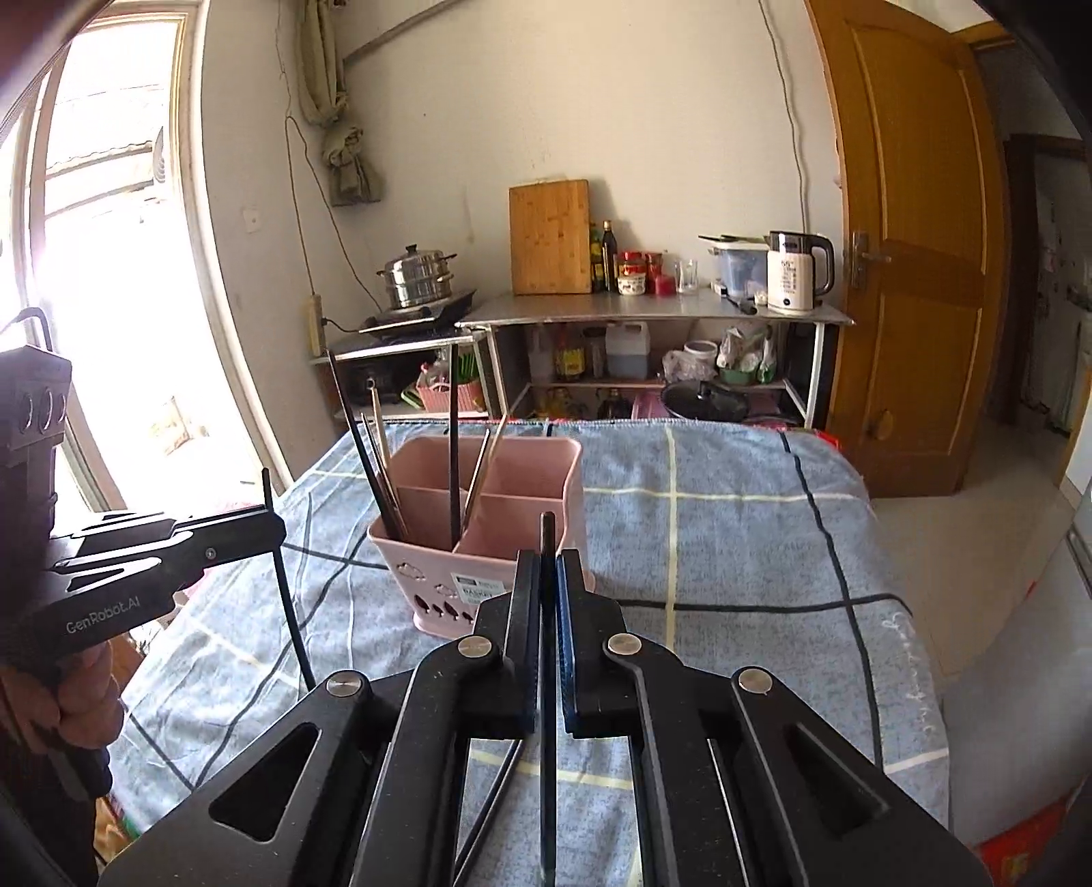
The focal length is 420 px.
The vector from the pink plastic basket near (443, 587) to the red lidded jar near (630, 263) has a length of 139.3 centimetres.
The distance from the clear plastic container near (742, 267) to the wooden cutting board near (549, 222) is 70.6 centimetres.
